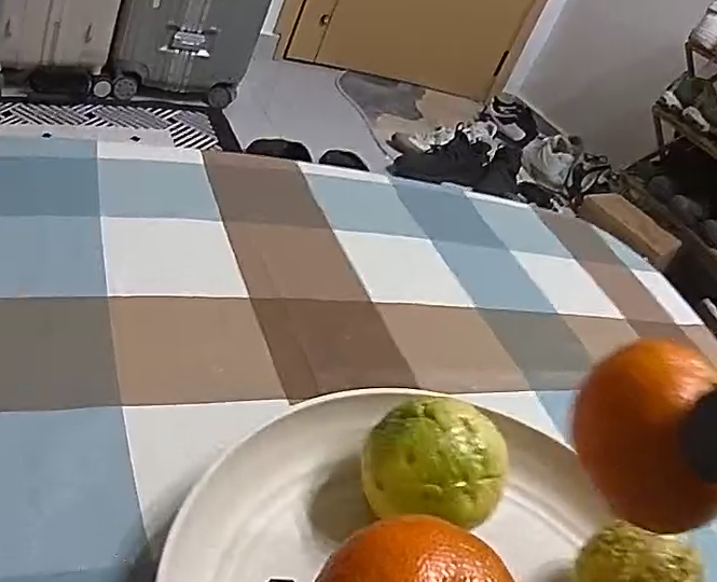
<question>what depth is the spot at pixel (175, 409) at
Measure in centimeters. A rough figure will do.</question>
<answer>Looks like 23 cm.</answer>
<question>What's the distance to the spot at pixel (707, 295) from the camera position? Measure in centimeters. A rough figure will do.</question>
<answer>158 cm or so.</answer>
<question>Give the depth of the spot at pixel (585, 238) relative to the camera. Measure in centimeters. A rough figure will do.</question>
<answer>52 cm.</answer>
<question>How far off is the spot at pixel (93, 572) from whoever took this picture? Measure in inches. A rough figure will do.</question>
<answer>7 in or so.</answer>
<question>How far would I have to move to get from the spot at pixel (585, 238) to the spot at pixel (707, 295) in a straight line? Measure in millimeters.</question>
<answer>Around 1287 mm, point to point.</answer>
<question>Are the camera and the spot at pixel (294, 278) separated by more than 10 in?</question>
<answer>Yes.</answer>
